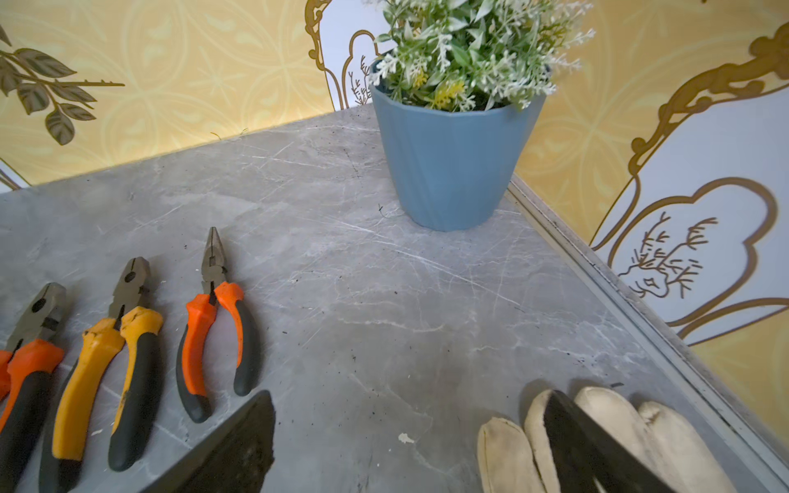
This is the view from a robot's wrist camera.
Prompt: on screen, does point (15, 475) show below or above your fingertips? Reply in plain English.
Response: Point (15, 475) appears below the fingertips in the camera image.

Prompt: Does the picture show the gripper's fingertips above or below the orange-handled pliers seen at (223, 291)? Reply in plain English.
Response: The gripper's fingertips appear below the orange-handled pliers seen at (223, 291) in the picture.

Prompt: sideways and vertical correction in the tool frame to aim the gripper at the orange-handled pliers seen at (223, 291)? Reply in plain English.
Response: The in-plane displacement from the gripper axis to the orange-handled pliers seen at (223, 291) amounts to 14.9 centimetres left and 4.3 centimetres down.

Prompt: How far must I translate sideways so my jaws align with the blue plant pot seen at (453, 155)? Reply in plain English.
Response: The lateral move that lines the hand up with the blue plant pot is 3.5 centimetres right.

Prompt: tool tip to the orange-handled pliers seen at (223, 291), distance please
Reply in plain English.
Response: The Euclidean distance from the gripper fingertips to the orange-handled pliers seen at (223, 291) is 19.8 centimetres.

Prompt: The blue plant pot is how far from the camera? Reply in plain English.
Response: The distance between the lens and the blue plant pot is 20.3 centimetres.

